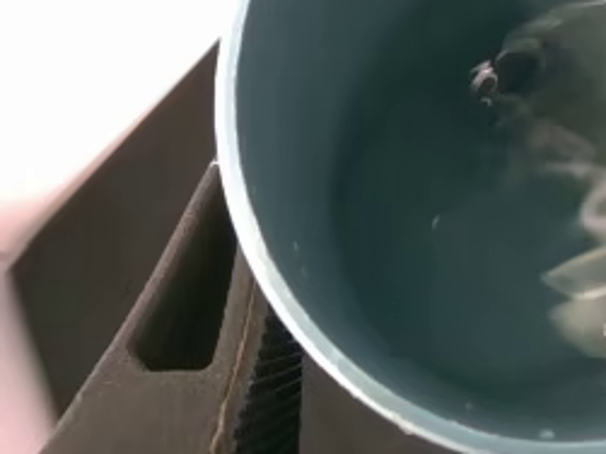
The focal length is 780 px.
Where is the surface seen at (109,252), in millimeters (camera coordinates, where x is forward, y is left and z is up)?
(500, 112, -14)

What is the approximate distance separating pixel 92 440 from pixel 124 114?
0.42 meters

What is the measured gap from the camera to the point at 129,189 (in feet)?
1.61

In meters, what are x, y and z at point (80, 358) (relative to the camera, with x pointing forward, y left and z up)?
(0.513, 0.130, -0.079)

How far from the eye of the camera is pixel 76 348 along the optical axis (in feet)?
1.69

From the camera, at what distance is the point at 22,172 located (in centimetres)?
50.1

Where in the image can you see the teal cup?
(561, 114)

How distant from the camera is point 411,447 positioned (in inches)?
13.52

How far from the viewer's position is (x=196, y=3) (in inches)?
16.53

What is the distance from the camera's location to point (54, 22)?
408 millimetres

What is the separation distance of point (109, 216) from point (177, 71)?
0.10 meters

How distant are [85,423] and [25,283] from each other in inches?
19.75

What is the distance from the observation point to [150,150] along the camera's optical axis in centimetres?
47.8

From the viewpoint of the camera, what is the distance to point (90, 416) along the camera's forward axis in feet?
0.27

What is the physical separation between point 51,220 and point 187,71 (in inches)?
5.95
